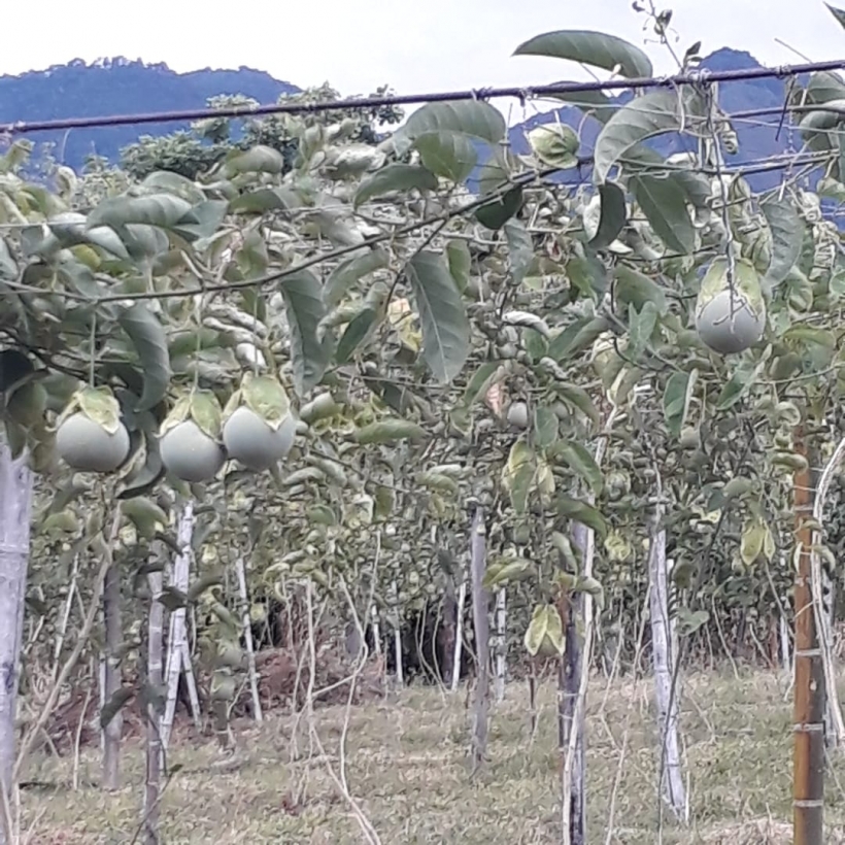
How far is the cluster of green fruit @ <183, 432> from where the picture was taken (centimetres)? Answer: about 194 cm
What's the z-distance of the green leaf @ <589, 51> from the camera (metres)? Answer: about 1.96 m
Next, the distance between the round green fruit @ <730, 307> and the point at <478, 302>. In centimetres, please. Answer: about 84 cm
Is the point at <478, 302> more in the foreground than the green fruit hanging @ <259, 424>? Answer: no
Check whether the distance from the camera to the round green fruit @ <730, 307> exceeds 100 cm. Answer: yes
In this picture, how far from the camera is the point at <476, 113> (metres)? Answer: about 1.92 m
